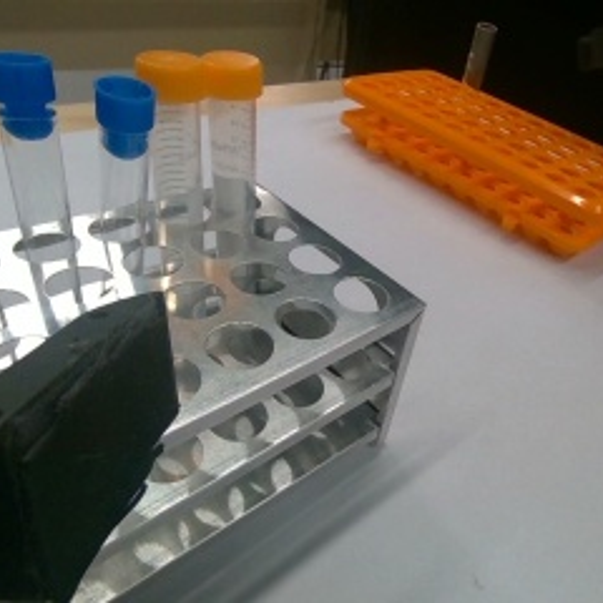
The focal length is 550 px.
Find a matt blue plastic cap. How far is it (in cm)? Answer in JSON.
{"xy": [124, 94], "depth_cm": 15.3}
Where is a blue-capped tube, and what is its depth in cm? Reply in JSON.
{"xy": [18, 79], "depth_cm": 14.0}
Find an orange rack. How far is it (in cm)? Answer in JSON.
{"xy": [551, 184], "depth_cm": 36.3}
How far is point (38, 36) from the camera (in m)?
1.31
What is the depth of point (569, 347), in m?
0.31
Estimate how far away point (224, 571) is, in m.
0.18
